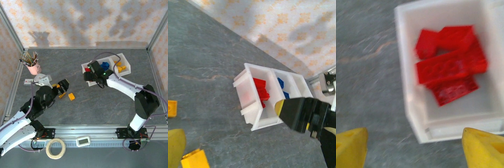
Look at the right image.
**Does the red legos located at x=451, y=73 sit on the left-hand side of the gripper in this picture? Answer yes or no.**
no

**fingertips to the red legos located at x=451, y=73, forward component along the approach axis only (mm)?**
approximately 91 millimeters

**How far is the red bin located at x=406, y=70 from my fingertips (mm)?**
approximately 83 millimeters

